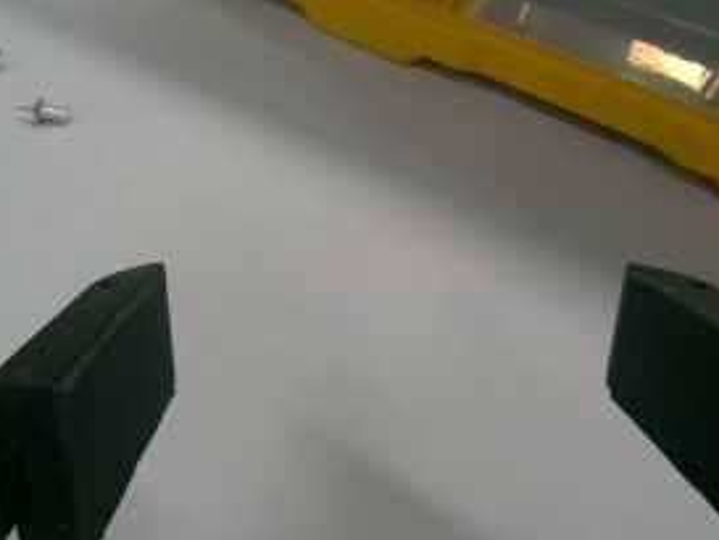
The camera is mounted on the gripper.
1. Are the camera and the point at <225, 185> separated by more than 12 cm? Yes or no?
yes
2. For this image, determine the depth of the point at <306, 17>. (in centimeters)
27.4 cm
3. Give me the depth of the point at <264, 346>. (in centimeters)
16.0 cm
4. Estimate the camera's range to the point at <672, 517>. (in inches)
5.7 in
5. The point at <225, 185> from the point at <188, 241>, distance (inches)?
1.1 in
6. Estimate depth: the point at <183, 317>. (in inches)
6.4 in
